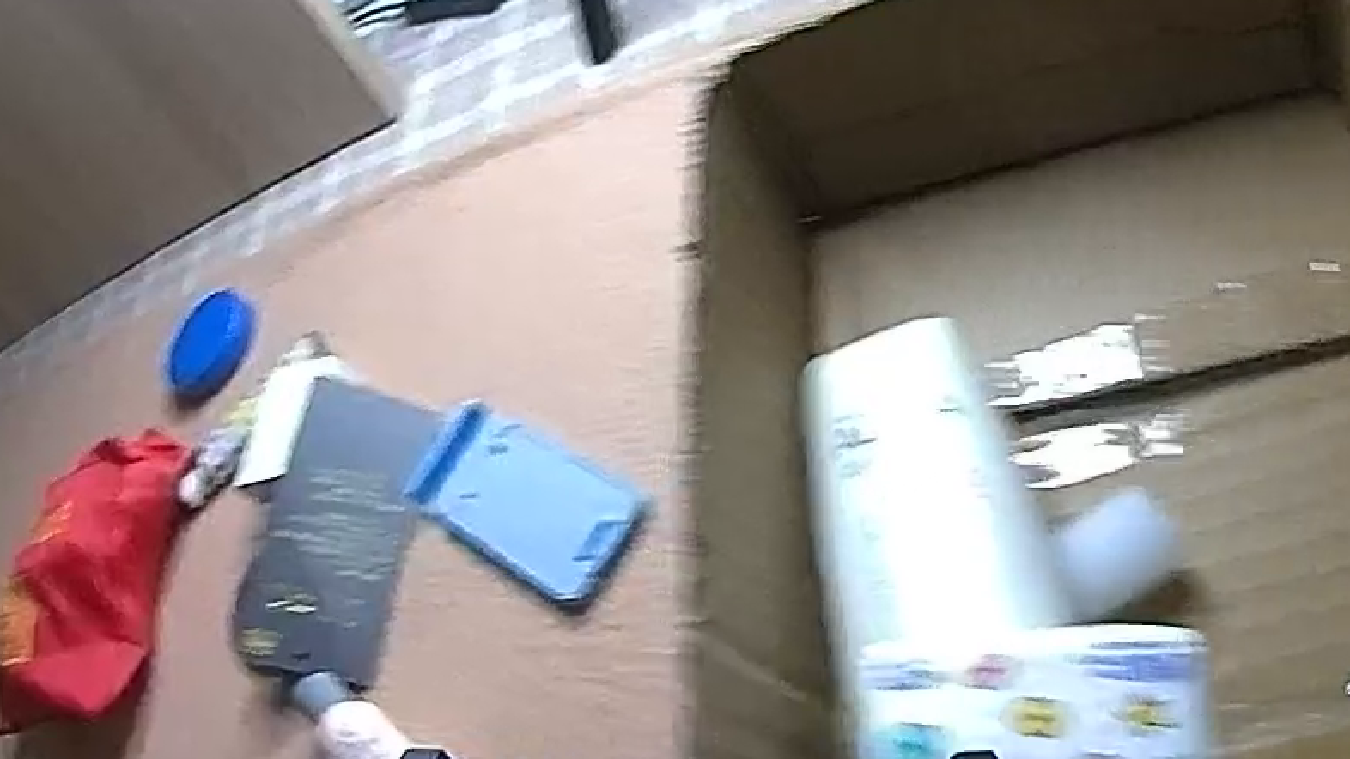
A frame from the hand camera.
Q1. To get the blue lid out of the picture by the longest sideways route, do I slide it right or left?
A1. right

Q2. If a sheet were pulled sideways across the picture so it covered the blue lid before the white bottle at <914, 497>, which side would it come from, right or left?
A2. left

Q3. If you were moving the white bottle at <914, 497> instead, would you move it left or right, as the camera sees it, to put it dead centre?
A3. left

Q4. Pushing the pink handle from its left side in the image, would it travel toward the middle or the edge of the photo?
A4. the middle

